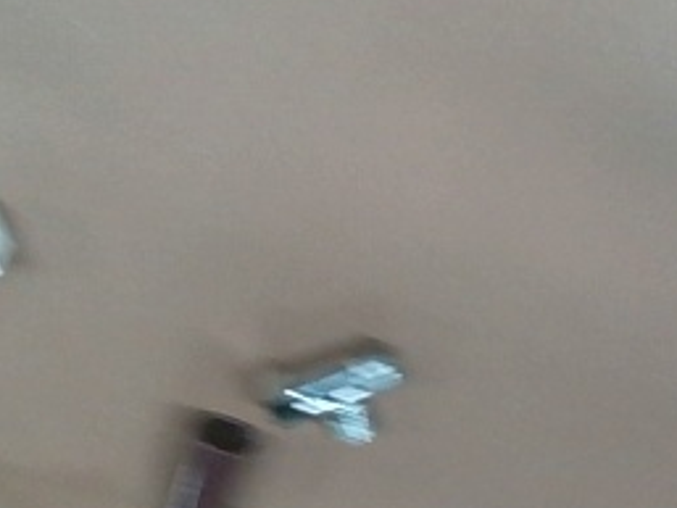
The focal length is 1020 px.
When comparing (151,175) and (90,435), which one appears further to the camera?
(90,435)

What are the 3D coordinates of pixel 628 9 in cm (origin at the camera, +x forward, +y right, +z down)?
(40.4, 11.5, -9.7)

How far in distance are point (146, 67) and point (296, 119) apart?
0.06 meters

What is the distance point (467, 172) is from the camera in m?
0.43

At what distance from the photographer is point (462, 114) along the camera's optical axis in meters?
0.42

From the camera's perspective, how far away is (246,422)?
47.8 cm

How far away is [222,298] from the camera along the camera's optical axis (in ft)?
1.50

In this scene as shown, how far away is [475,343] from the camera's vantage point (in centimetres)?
45.9

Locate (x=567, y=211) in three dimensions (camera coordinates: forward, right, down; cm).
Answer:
(43.5, 9.9, -1.8)

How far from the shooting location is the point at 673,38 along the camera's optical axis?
40.7 cm

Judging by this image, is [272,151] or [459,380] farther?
[459,380]

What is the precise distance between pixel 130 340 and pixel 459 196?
0.16 metres

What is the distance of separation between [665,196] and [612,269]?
0.130 ft

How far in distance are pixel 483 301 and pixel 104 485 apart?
20.2 cm

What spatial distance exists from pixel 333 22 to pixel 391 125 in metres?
0.05

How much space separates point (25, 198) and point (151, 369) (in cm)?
9.1

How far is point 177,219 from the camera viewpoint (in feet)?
1.46

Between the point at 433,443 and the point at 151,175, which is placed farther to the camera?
the point at 433,443

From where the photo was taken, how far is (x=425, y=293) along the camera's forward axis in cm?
45.2

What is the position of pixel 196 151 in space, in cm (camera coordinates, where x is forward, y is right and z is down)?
(43.5, -5.7, -4.1)

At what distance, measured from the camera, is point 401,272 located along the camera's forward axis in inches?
17.66
